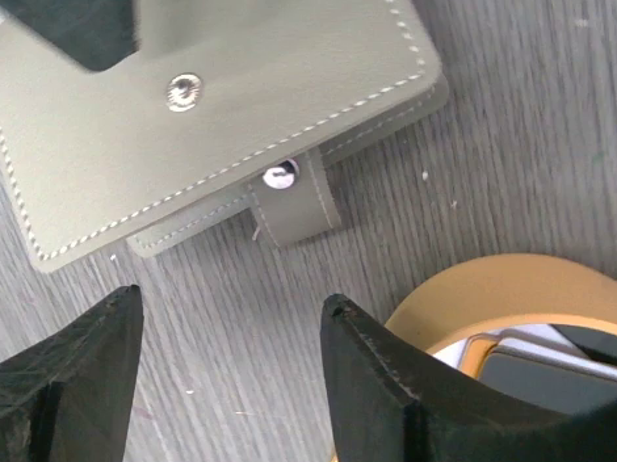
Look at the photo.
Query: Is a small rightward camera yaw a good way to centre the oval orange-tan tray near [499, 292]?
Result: yes
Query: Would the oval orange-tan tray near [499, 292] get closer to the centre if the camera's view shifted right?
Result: yes
